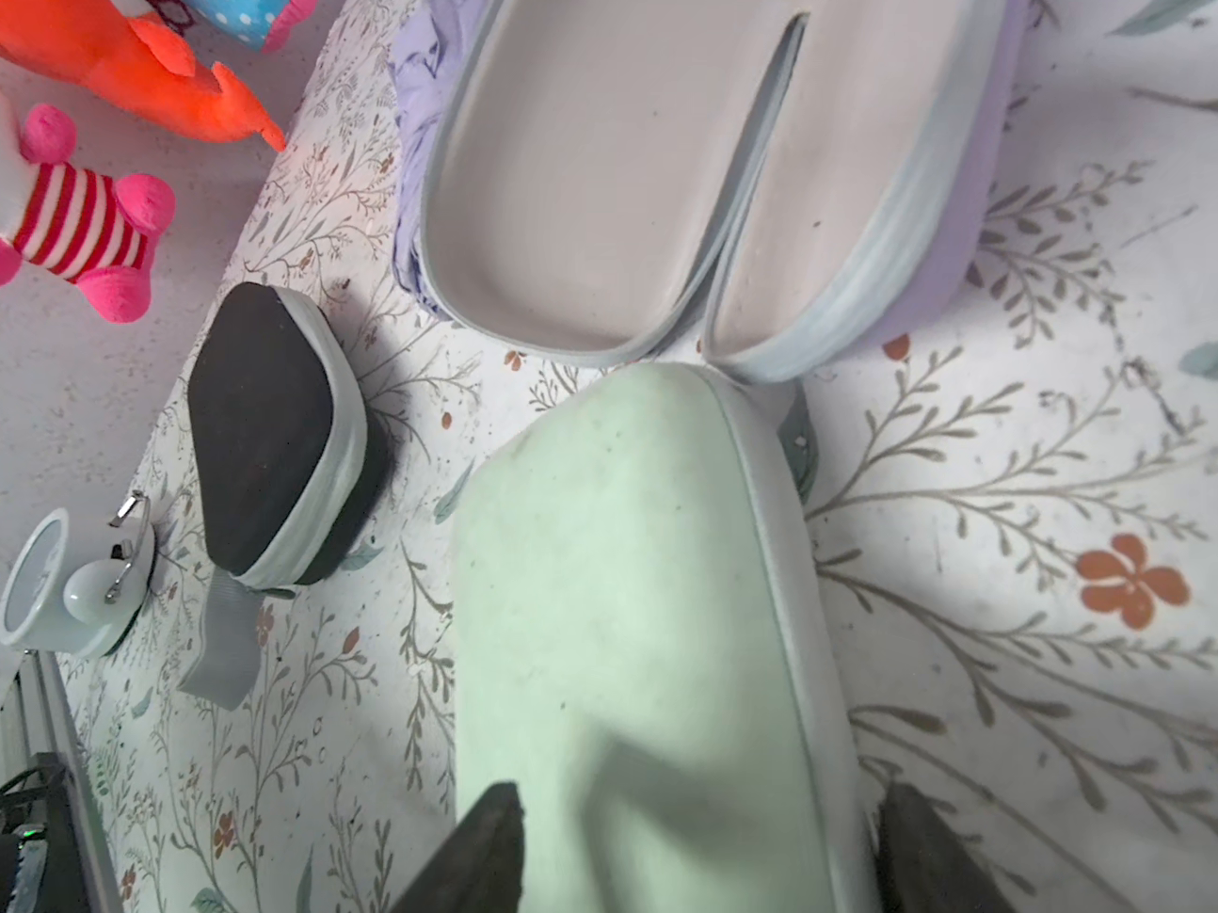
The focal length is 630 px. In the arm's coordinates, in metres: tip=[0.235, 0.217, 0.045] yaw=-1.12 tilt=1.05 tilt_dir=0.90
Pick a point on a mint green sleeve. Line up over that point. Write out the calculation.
Mint green sleeve: pixel (645, 647)
Spot straight below the gripper: (703, 824)
Gap right in the image ≈ -0.003 m
Gap up in the image ≈ 0.024 m
Image right, in the arm's axes = (cos(yaw), sin(yaw)) = (cos(-1.12), sin(-1.12)) = (0.436, -0.900)
Image up, in the arm's axes = (-sin(yaw), cos(yaw)) = (0.900, 0.436)
Move = gap right × image right + gap up × image up = -0.003 × (0.436, -0.900) + 0.024 × (0.900, 0.436) = (0.020, 0.013) m
Goal = tip + move = (0.235, 0.217) + (0.020, 0.013) = (0.255, 0.230) m
Distance to move = √(0.020² + 0.013²) = 0.024 m
Lined up before the move (within 0.02 m)? 0.024 ≥ 0.02, so no
